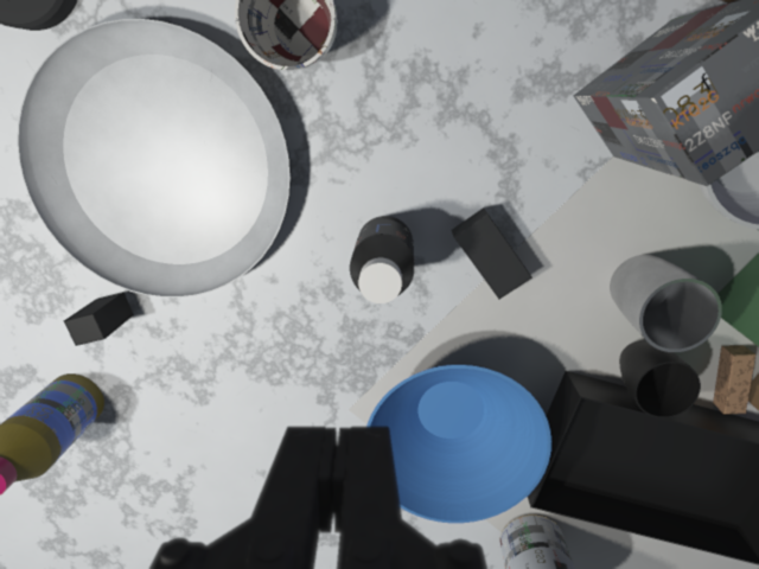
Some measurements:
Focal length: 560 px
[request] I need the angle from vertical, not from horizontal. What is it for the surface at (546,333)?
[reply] 90°
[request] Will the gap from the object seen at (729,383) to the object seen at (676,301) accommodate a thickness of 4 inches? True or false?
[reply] false
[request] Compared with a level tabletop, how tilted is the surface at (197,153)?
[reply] 0°
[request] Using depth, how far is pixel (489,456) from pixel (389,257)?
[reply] 10 inches
